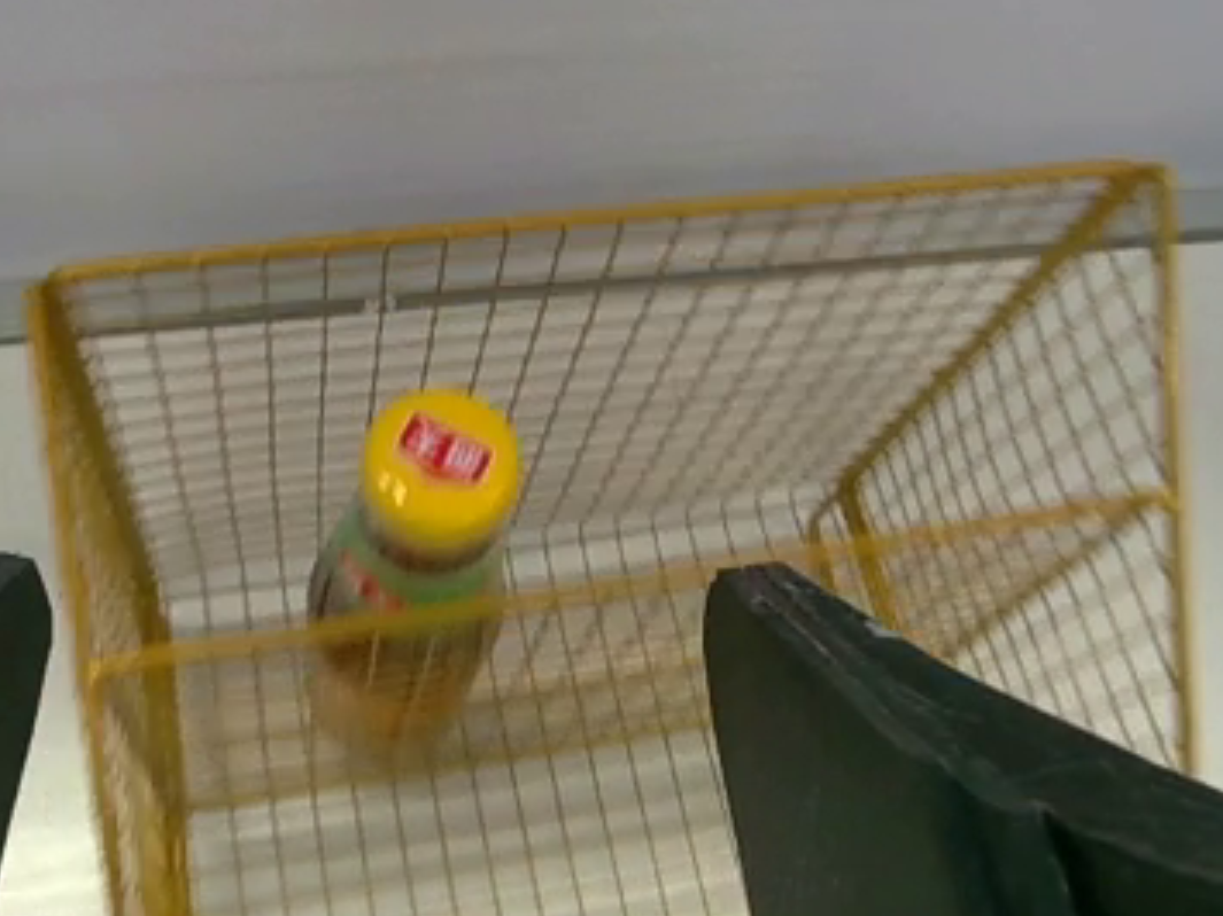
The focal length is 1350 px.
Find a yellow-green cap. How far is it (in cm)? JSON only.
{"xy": [446, 476], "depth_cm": 27.2}
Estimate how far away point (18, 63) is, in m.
0.445
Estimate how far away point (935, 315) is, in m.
0.562
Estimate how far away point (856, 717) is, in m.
0.099
